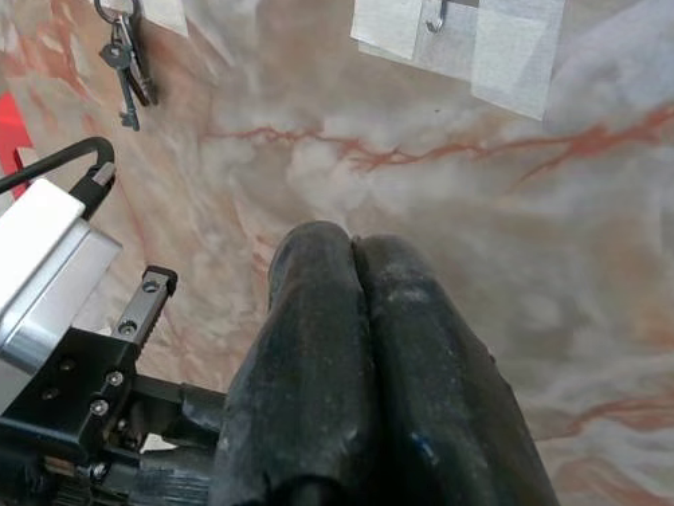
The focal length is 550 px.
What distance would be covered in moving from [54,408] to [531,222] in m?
0.217

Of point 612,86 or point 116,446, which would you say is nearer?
point 116,446

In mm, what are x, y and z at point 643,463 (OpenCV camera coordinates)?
(183, 126, 338)

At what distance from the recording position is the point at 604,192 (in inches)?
9.29

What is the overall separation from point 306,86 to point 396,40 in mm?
63

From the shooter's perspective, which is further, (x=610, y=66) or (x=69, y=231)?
(x=610, y=66)

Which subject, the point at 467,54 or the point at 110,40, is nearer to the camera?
the point at 467,54

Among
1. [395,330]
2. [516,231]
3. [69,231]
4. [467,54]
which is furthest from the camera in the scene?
[516,231]

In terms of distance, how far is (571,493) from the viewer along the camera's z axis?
0.398 metres

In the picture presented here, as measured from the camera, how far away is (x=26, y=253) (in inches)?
4.50

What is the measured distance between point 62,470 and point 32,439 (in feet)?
0.052

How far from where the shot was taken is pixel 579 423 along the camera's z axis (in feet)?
1.129

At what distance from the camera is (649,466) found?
0.336 metres

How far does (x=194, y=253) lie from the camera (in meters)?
0.468

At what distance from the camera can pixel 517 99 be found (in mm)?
229

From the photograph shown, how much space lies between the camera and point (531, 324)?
1.018ft

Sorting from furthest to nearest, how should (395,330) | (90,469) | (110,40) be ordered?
1. (110,40)
2. (90,469)
3. (395,330)

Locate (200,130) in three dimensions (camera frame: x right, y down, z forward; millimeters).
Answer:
(-94, -83, 356)

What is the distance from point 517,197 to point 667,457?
0.188m

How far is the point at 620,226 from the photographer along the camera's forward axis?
0.242 m

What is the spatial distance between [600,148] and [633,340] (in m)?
0.112

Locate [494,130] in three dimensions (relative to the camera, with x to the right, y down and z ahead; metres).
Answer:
(0.071, -0.056, 0.244)

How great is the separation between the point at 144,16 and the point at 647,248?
11.89 inches
